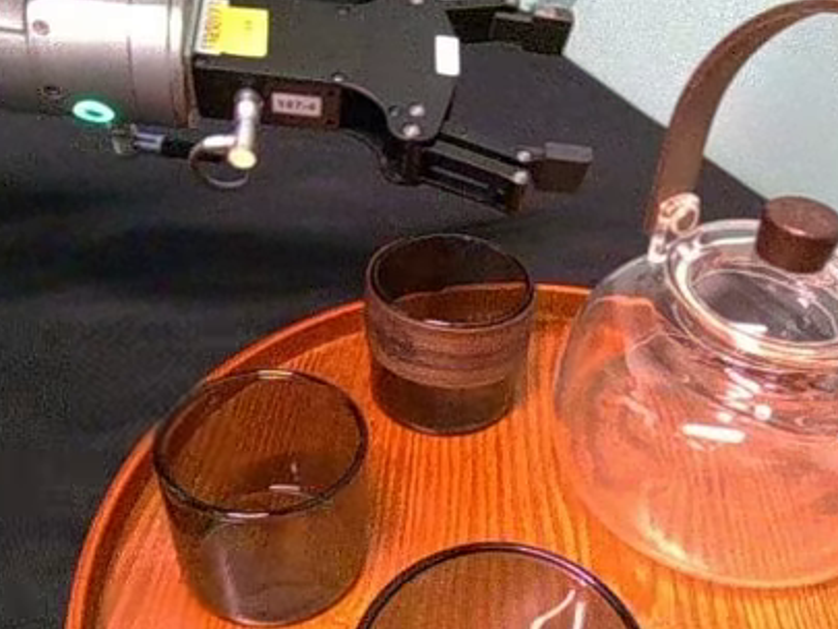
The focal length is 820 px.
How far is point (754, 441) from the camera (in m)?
0.264
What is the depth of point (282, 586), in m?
0.259
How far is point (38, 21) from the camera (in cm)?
27.8
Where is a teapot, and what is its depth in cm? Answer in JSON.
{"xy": [754, 408], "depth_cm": 26.4}
